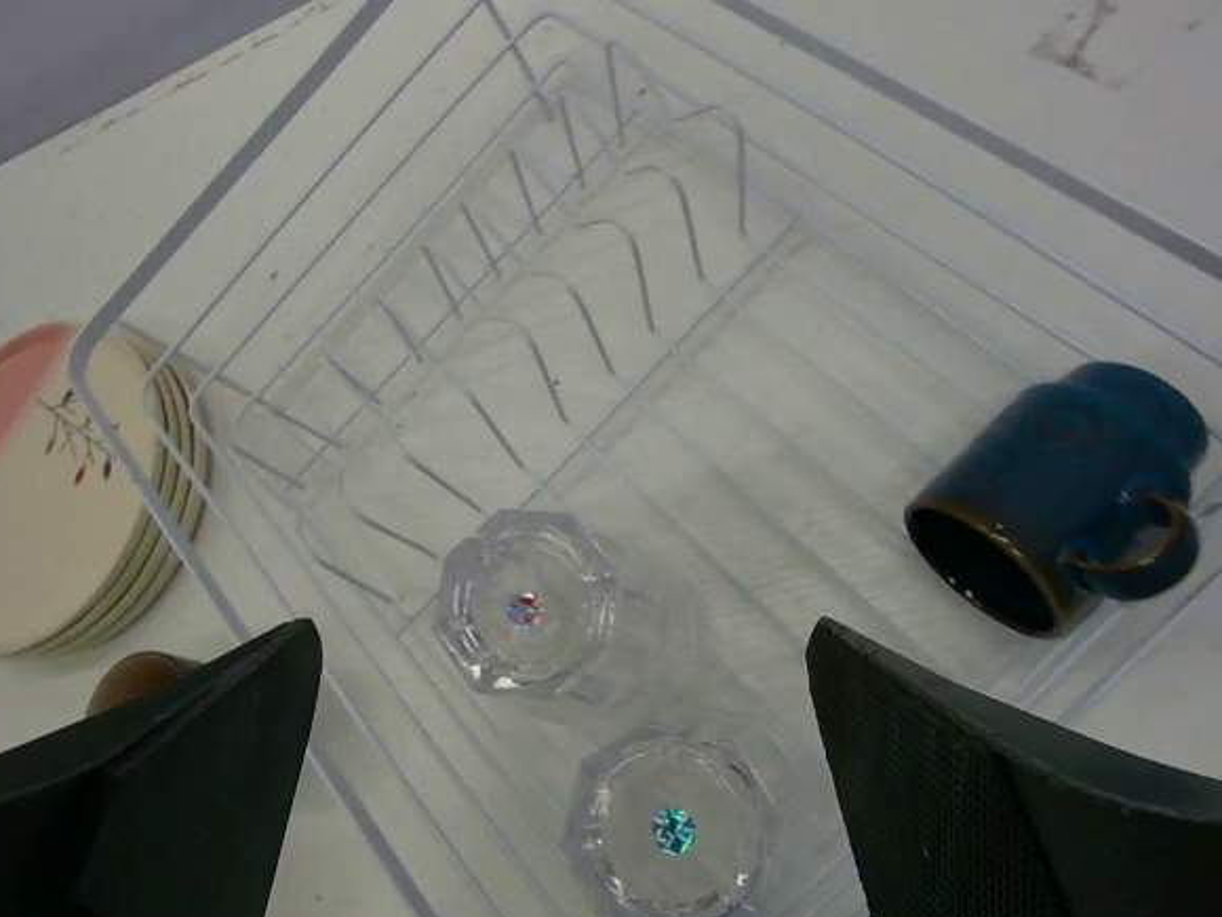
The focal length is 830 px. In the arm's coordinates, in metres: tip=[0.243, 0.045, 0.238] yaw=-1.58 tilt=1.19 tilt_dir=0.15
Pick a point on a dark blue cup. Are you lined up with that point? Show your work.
Dark blue cup: pixel (1060, 511)
Spot straight below the gripper: (762, 698)
Error right in the picture: about 0.107 m
Error up in the picture: about 0.047 m
Picture right, in the arm's axes = (cos(yaw), sin(yaw)) = (cos(-1.58), sin(-1.58)) = (-0.009, -1.000)
Picture up, in the arm's axes = (-sin(yaw), cos(yaw)) = (1.000, -0.009)
Move = error right * picture right + error up * picture up = 0.107 * (-0.009, -1.000) + 0.047 * (1.000, -0.009) = (0.046, -0.107) m
Target = tip + move = (0.243, 0.045) + (0.046, -0.107) = (0.289, -0.062) m
Distance to move = sqrt(0.046^2 + (-0.107)^2) = 0.116 m
Lined up (within 0.02 m)? 0.116 >= 0.02, so no
